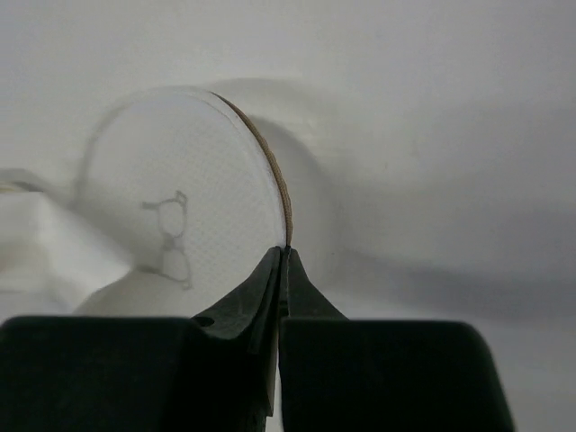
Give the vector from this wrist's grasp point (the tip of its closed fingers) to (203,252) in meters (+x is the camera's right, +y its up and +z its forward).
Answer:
(-0.042, -0.001, 0.035)

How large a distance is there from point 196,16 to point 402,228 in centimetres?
18.9

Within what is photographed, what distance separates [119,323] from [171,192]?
161 mm

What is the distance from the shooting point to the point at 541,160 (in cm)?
18.4

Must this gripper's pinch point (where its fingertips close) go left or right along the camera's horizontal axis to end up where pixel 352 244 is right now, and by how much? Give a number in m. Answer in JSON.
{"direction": "right", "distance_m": 0.039}

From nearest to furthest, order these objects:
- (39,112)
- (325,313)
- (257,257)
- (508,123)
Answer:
(325,313) → (257,257) → (508,123) → (39,112)

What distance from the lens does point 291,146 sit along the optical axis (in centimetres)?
21.8

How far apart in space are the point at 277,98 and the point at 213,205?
0.085m

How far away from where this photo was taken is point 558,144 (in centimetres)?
18.2

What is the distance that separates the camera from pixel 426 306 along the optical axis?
202 millimetres

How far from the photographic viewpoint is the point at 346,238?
21.2cm

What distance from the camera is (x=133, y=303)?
0.213 meters

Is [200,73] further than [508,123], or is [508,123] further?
[200,73]

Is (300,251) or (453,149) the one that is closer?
(453,149)

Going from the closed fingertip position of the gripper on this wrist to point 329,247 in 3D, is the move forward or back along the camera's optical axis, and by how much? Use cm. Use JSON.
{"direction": "forward", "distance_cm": 6.6}

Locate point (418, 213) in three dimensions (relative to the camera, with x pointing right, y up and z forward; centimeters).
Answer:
(7.0, 0.0, 20.1)

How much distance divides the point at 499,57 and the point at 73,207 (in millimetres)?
280

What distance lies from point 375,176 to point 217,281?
10.6cm

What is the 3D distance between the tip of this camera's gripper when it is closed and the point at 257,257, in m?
0.021

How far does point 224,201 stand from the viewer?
0.563 ft

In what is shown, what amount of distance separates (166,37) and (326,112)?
4.83 inches

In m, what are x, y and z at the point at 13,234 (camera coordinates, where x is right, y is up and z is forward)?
(-0.201, -0.014, 0.250)

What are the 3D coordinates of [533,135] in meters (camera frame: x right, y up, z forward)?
(0.125, 0.042, 0.184)

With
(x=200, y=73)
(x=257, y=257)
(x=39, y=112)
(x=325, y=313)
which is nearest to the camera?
(x=325, y=313)

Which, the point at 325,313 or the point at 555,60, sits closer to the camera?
the point at 325,313

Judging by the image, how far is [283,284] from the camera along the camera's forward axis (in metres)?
0.105

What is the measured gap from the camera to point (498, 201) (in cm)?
19.0
